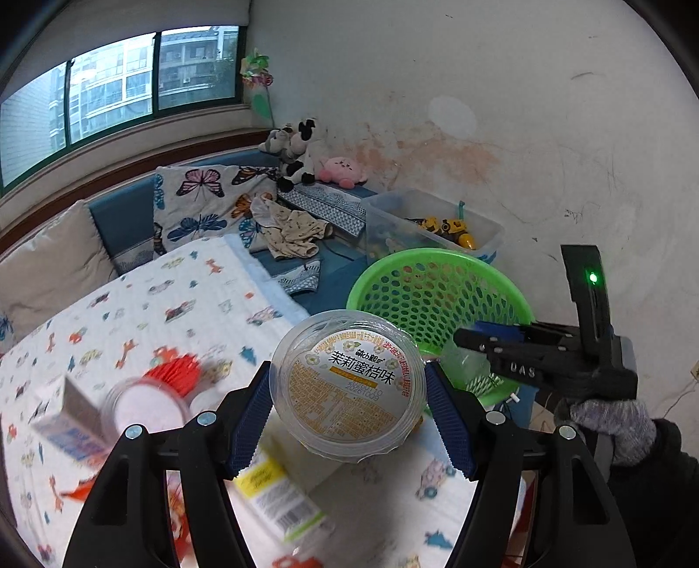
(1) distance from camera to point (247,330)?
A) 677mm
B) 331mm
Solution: B) 331mm
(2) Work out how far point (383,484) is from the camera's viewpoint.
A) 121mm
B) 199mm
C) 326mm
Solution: B) 199mm
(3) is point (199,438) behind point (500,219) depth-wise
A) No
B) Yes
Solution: A) No
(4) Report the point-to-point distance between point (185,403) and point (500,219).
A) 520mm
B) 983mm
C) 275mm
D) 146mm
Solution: B) 983mm
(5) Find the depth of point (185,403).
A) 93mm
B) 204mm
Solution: B) 204mm
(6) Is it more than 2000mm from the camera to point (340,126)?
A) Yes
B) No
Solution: B) No
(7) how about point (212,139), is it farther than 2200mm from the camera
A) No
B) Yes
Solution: A) No
